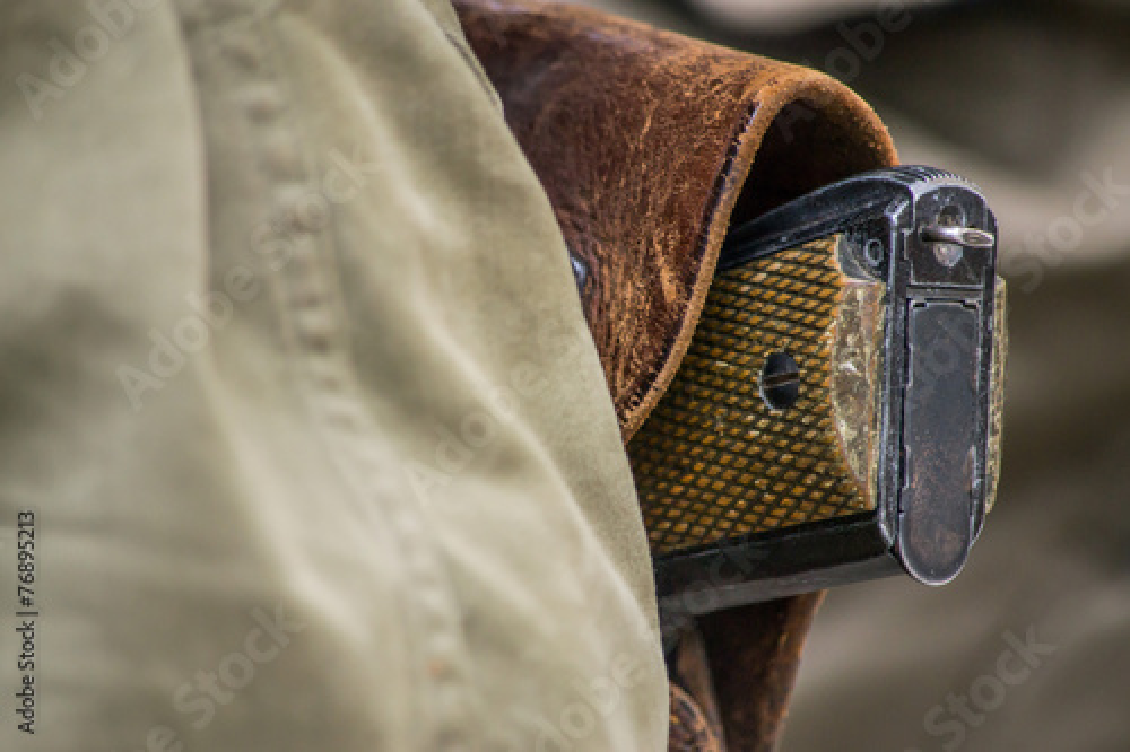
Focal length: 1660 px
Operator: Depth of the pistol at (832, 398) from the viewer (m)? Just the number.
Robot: 0.198
